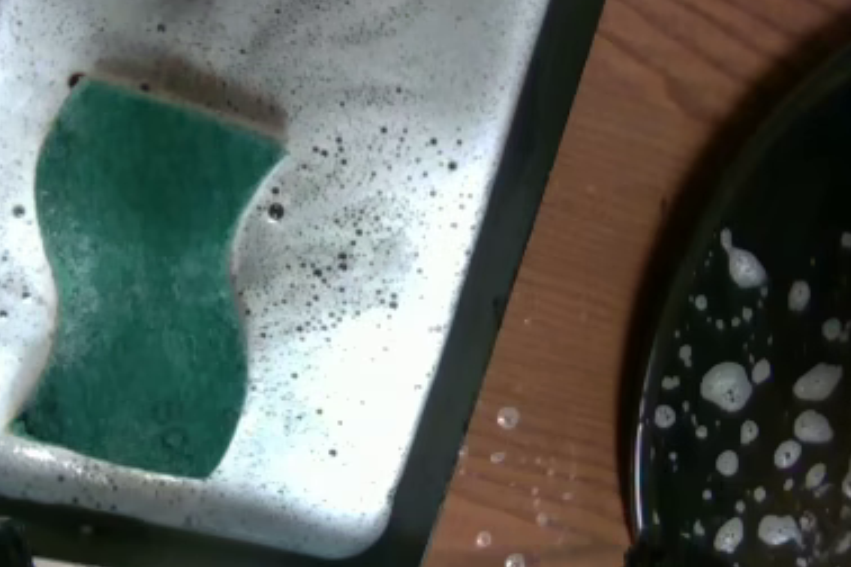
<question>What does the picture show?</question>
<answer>It shows a wavy-sided green sponge in a soapy, dark-edged tray, next to a round black dish or pan with foam on it, on a wooden surface.</answer>
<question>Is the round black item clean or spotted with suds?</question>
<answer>It is spotted with suds.</answer>
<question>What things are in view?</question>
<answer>A green sponge, a dark-rimmed tray of suds, a round black dish or pan and a wooden surface are in view.</answer>
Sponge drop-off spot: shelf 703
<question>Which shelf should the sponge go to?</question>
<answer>The sponge should go to shelf 703.</answer>
<question>Determine whether the sponge at (145, 291) is positioned to the right of the gripper in the frame. Yes or no?</question>
<answer>No.</answer>
